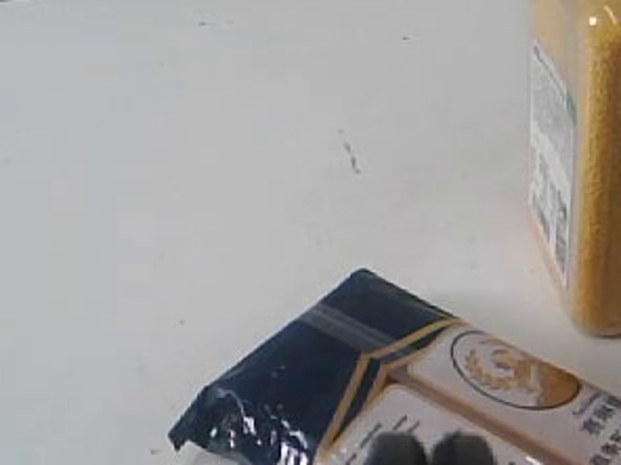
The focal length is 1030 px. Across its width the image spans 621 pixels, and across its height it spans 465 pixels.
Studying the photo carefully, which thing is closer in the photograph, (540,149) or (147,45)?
(540,149)

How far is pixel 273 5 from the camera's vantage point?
67.4 centimetres

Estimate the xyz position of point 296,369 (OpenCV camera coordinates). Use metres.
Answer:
(-0.004, 0.044, 0.330)

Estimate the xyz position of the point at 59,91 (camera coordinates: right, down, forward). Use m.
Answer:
(-0.138, -0.079, 0.593)

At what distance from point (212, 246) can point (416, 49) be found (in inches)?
8.33

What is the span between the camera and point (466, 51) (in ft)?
1.922

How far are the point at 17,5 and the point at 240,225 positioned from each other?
338mm

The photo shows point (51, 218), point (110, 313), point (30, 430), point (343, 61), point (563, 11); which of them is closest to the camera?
point (563, 11)

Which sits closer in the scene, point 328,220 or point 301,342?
point 301,342

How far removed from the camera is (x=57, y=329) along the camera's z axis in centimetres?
41.1

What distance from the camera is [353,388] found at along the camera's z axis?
31.8 cm

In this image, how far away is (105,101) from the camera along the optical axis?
57.7cm

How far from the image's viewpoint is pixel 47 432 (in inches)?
14.32

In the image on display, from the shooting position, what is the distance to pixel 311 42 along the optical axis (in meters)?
0.617

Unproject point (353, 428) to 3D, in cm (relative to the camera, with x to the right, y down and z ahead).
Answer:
(1.3, 5.8, 30.4)

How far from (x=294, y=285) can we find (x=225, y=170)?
10.3 cm

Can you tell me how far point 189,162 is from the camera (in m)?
0.512

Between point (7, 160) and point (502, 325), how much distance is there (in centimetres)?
27.4

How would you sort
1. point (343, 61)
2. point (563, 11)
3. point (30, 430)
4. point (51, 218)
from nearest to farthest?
1. point (563, 11)
2. point (30, 430)
3. point (51, 218)
4. point (343, 61)

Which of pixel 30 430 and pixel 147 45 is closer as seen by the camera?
pixel 30 430

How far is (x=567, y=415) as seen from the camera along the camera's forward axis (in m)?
0.296

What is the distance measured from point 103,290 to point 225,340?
0.212 ft
